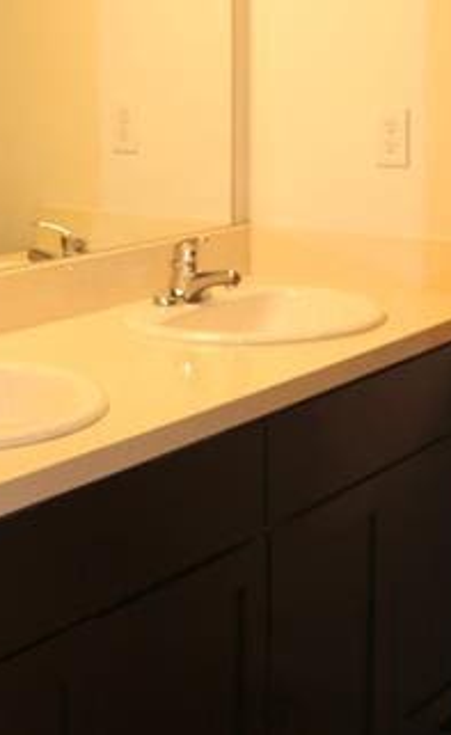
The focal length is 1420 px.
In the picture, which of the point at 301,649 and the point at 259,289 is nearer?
the point at 301,649

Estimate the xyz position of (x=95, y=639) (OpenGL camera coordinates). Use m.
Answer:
(-0.16, -0.32, -1.76)

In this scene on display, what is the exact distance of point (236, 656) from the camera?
2.07 meters

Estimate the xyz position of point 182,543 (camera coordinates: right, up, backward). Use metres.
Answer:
(-0.06, -0.23, -1.90)

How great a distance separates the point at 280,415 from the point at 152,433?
340 millimetres

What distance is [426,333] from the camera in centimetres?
240

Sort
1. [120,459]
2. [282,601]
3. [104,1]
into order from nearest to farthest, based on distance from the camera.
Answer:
[120,459] < [282,601] < [104,1]

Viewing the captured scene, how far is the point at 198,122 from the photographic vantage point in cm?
277

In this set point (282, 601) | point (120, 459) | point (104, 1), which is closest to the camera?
point (120, 459)

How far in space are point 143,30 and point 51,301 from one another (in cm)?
60

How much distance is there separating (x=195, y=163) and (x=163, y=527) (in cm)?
110

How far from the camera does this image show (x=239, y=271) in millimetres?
2856

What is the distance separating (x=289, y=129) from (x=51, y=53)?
1.92ft

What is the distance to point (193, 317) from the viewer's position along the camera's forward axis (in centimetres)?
252

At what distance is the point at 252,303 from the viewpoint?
105 inches

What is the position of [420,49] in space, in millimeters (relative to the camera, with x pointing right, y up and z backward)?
(370, 601, -2649)

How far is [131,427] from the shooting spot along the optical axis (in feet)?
5.83

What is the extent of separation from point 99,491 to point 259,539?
41 centimetres

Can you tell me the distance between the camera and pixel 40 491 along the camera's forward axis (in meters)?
1.60

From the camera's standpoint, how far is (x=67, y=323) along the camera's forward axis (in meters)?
2.40

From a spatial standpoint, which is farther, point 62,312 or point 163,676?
point 62,312

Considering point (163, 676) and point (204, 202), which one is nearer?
point (163, 676)

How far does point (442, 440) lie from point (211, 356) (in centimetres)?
56
